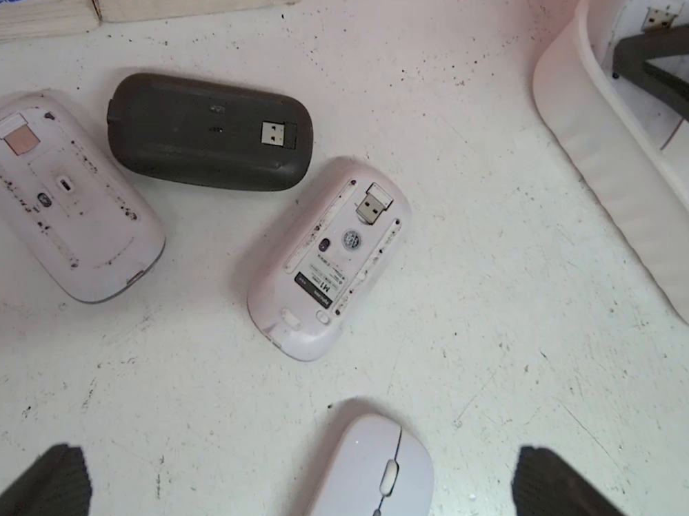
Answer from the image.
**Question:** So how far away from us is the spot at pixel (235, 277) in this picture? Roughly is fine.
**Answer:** 26 cm

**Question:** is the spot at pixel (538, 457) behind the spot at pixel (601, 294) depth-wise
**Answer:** Nope

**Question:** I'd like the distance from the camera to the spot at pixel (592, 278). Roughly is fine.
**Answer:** 32 cm

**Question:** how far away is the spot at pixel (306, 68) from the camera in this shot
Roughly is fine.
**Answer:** 29 cm

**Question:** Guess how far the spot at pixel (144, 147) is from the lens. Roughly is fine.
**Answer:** 23 cm

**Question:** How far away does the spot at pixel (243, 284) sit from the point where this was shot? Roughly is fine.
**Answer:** 26 cm

